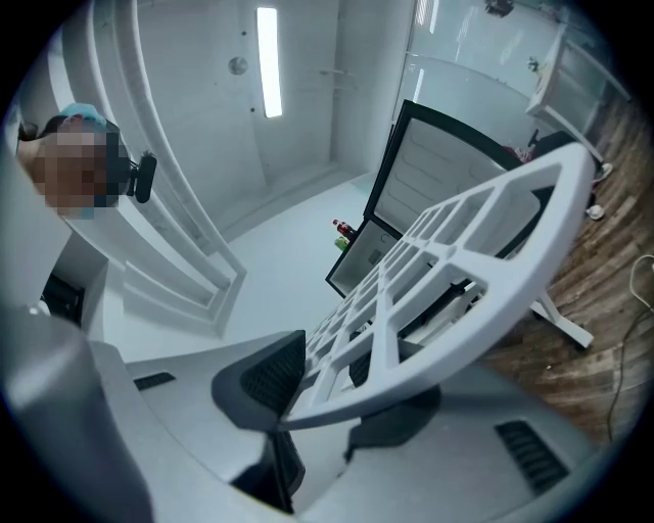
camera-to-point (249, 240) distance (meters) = 1.61
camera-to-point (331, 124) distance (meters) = 2.17
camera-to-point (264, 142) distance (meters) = 1.68
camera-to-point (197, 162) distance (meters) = 1.21
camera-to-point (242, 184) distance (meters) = 1.81
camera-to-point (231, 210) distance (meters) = 1.92
